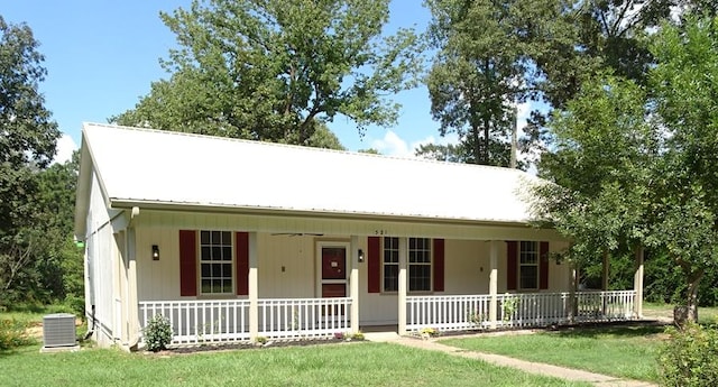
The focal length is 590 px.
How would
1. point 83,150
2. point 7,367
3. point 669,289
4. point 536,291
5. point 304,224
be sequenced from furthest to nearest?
point 669,289 > point 536,291 > point 83,150 > point 304,224 > point 7,367

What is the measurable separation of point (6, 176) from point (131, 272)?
18.5 metres

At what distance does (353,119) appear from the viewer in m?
30.0

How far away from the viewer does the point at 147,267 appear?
1241 centimetres

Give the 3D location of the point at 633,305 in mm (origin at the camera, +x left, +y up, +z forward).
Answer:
(-8049, -3292, 17438)

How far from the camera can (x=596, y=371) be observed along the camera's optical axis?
906 centimetres

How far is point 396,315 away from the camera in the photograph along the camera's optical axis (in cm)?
1561

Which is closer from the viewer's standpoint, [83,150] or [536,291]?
[83,150]

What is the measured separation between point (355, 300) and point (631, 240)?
5971mm

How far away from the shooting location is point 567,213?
13398 mm

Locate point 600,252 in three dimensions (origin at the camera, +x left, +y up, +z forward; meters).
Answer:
(-5.31, -1.31, 13.05)

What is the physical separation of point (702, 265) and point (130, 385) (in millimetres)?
10622

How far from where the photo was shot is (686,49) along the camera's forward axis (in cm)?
1216

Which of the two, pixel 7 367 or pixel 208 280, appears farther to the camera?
pixel 208 280

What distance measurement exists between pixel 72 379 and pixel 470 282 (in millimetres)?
10863

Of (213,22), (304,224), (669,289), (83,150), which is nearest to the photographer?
(304,224)

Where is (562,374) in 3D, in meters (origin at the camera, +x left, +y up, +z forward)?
(-3.04, -2.70, 8.87)

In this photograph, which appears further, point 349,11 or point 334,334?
point 349,11

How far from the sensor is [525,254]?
17391mm

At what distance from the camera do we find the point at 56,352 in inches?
481

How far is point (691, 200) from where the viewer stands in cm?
1167

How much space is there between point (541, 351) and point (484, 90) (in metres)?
21.3

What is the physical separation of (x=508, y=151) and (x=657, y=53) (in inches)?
844
